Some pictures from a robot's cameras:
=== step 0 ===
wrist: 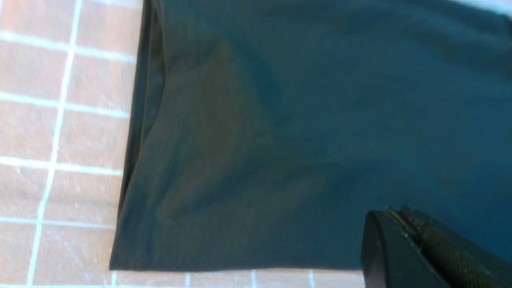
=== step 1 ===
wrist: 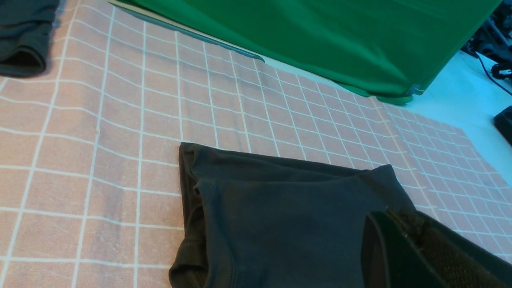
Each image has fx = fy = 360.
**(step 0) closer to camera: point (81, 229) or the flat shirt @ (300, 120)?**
point (81, 229)

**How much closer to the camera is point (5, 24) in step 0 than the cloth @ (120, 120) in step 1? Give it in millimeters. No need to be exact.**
181

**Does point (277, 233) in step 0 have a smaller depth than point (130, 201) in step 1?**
yep

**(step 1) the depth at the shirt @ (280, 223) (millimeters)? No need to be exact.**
414

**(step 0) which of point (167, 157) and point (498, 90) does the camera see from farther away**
point (498, 90)

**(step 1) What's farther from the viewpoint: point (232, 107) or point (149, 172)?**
point (232, 107)

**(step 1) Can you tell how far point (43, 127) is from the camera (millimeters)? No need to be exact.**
375

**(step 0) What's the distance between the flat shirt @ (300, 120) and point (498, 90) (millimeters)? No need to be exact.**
209

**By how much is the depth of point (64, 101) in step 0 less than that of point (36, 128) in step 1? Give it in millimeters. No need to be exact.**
117

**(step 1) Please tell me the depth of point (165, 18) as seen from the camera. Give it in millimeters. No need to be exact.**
641

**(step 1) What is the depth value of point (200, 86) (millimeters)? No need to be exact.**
546

